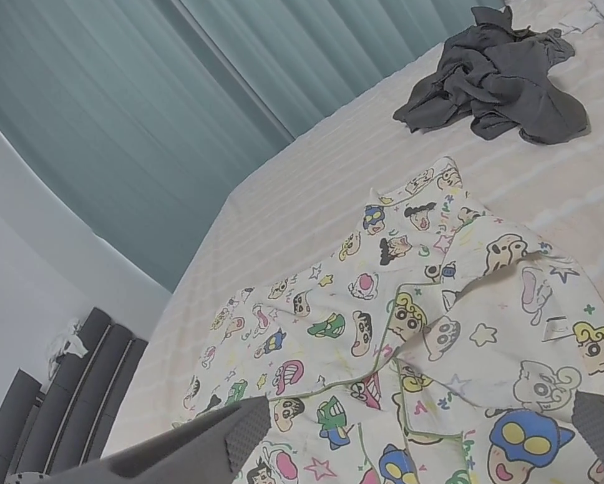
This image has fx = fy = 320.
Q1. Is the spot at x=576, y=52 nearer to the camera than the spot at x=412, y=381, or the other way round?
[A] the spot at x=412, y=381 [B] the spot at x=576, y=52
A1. [A]

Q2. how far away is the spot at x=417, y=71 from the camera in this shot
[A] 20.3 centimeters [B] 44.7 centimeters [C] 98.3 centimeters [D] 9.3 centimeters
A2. [C]

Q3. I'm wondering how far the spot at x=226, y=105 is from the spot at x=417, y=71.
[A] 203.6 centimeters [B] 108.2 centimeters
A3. [B]

